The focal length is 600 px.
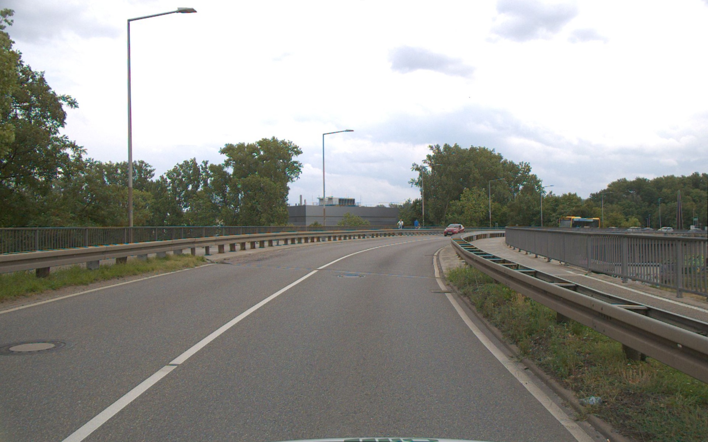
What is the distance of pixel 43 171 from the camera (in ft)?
71.3

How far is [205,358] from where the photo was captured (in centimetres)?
663

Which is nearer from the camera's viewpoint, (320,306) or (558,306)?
(558,306)

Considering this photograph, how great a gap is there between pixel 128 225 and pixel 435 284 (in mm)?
13745

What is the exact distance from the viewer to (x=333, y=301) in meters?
11.1

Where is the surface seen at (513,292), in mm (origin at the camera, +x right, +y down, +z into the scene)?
(2582, 1201, 10028)

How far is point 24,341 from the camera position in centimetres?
726

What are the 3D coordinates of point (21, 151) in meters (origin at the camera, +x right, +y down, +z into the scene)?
(-11.68, -2.18, 20.58)

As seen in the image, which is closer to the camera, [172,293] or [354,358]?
[354,358]

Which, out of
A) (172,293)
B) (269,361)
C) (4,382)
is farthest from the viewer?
(172,293)

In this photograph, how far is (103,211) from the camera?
22578 mm

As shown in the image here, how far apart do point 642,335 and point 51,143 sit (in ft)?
66.8

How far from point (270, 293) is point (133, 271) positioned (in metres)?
4.24

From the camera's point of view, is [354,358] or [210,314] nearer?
[354,358]

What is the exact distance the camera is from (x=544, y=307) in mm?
8334

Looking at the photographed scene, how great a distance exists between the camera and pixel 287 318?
9357 mm

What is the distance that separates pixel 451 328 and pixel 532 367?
2582 mm

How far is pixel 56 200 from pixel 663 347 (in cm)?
2520

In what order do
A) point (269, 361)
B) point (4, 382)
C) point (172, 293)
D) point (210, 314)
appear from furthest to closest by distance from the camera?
point (172, 293)
point (210, 314)
point (269, 361)
point (4, 382)

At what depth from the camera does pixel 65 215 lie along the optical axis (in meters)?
20.9

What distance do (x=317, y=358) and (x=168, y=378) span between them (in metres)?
1.70

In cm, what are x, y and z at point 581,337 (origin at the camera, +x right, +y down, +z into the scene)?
(262, 135, 702)

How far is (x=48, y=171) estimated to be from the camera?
21779mm
